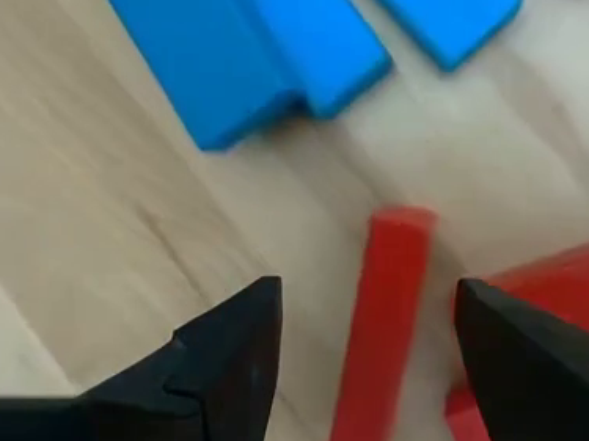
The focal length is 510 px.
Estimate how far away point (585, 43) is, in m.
0.128
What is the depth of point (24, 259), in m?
0.192
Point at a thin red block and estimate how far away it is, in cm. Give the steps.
Location: (380, 338)
Edges: (348, 341), (408, 352)
Size in the image = sqrt((408 - 348)**2 + (352 - 341)**2) = 61 px
Real size ~ 1.6 cm
Depth = focal length * real size / size in the image = 510 * 1.6 / 61 = 13.4 cm
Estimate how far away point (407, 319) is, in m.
0.127
